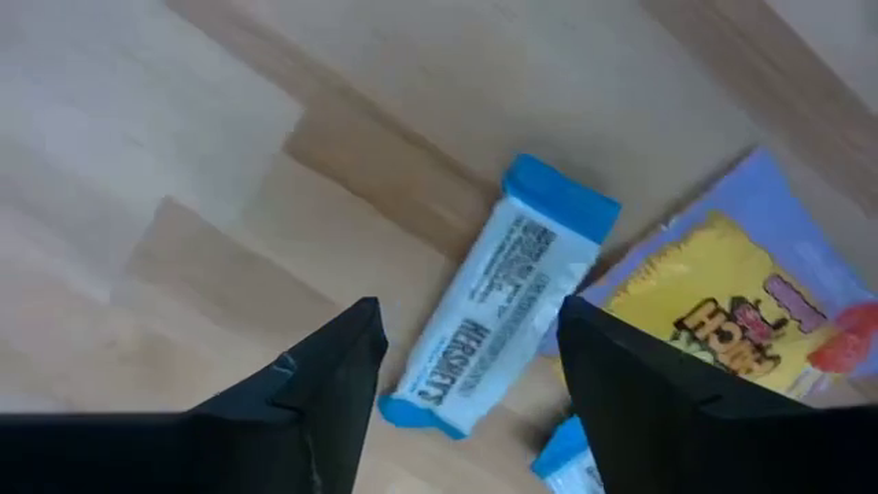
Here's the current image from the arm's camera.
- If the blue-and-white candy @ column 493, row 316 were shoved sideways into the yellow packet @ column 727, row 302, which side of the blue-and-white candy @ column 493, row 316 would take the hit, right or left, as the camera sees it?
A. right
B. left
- A. right
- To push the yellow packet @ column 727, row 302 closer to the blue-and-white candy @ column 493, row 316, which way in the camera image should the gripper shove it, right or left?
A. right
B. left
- B. left
